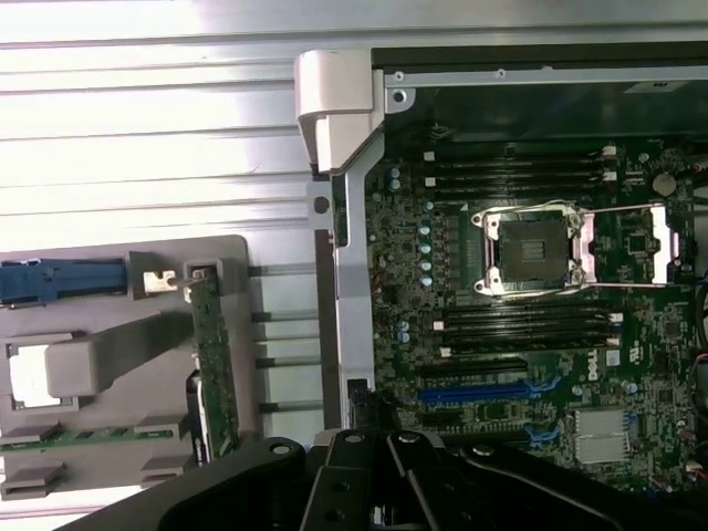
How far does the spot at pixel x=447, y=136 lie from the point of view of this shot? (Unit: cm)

Around 32.9cm.

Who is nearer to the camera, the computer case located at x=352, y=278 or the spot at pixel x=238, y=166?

The computer case located at x=352, y=278 is nearer.

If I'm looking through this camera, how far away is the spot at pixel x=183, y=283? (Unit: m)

Around 0.265m.

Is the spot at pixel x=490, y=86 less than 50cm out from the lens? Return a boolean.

True

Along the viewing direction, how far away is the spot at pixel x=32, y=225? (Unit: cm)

Roughly 37.1cm from the viewpoint.

